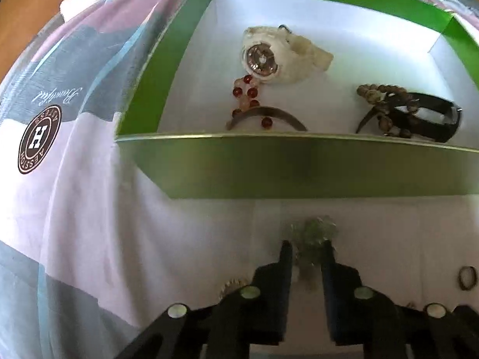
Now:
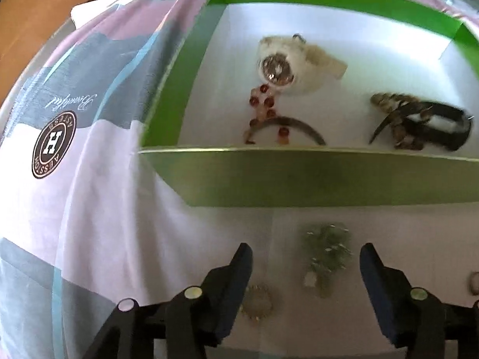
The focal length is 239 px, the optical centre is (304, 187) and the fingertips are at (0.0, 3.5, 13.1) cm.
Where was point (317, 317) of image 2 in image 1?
[303, 312]
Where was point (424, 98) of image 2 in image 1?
[411, 90]
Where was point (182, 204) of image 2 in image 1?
[162, 196]
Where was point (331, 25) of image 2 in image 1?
[319, 17]
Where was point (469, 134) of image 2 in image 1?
[457, 126]
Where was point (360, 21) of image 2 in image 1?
[348, 13]
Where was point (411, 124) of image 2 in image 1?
[398, 116]
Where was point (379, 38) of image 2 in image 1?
[367, 31]
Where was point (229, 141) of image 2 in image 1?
[208, 129]
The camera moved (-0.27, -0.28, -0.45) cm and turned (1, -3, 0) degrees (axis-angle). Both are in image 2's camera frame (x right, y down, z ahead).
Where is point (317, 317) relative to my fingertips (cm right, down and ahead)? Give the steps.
Same point in image 1: (303, 312)
Lens distortion: too large to triangulate
Depth by eye ~ 12.7 cm
Right of the camera ~ 0.8 cm
Down from the camera ~ 7.7 cm
Offset = (right, down, depth) - fingertips = (0.8, 7.7, 12.7) - (0.0, 3.5, 13.1) = (0.8, 4.2, -0.4) cm
Between the fingers? no
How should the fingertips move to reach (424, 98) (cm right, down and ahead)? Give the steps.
Same point in image 1: (411, 90)
Lens distortion: too large to triangulate
Depth by eye ~ 21.1 cm
Right of the camera ~ 12.2 cm
Down from the camera ~ -9.1 cm
Offset = (right, down, depth) - fingertips = (12.2, -9.1, 21.1) - (0.0, 3.5, 13.1) = (12.2, -12.6, 8.0) cm
Between the fingers? no
